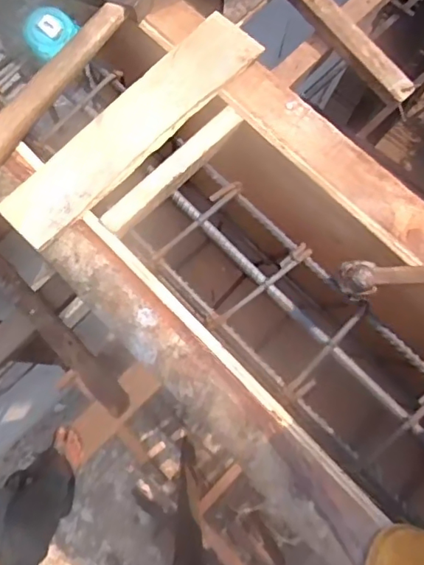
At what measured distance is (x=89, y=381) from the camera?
35.78 inches

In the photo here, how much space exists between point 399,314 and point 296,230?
15.7 centimetres

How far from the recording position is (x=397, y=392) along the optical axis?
0.758 metres

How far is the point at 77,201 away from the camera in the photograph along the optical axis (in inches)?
21.72

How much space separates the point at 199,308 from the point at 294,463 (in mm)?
176

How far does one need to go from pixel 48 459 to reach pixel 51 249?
4.175 feet

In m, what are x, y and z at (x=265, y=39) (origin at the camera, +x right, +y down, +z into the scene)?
(0.116, -0.518, 1.072)

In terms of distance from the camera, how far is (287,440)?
21.31 inches

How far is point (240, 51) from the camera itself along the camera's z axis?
22.91 inches

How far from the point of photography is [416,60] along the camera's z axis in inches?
86.17

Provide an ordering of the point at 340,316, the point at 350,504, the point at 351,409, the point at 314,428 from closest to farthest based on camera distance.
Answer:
the point at 350,504 → the point at 314,428 → the point at 340,316 → the point at 351,409

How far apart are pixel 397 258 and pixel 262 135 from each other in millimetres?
193

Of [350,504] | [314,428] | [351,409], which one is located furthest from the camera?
[351,409]

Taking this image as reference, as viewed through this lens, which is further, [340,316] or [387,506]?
[340,316]

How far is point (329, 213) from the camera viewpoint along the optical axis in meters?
0.620

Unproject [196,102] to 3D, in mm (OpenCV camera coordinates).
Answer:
(-18, -211, 596)

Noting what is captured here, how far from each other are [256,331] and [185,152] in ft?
1.280

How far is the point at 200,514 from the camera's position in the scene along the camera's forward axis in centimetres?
187.7

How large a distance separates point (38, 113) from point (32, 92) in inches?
0.98

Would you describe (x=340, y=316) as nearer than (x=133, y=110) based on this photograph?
No

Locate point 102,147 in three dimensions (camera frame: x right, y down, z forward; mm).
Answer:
(-121, -150, 569)

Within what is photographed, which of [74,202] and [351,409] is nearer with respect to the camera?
[74,202]

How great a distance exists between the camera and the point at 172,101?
0.589m
